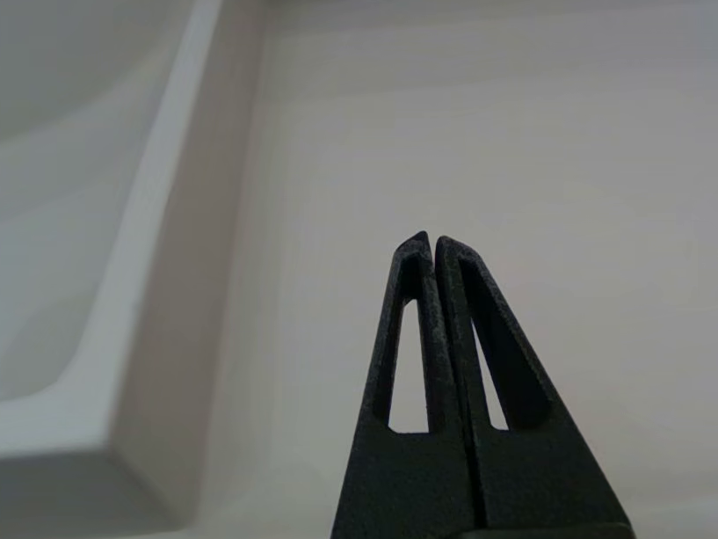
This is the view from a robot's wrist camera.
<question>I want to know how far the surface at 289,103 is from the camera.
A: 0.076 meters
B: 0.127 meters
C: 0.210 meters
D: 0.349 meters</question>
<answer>D</answer>
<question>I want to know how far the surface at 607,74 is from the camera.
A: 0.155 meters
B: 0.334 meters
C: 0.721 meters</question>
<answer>B</answer>
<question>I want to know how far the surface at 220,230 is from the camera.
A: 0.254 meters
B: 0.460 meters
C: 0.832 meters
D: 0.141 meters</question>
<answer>A</answer>
